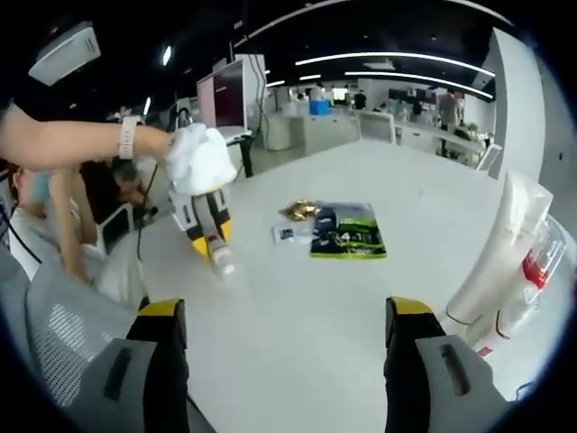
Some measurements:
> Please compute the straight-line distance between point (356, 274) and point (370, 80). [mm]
5424mm.
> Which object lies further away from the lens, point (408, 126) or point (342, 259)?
Point (408, 126).
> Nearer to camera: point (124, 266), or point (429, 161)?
Point (124, 266).
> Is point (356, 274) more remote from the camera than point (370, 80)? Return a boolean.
False
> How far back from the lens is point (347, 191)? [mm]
440mm.
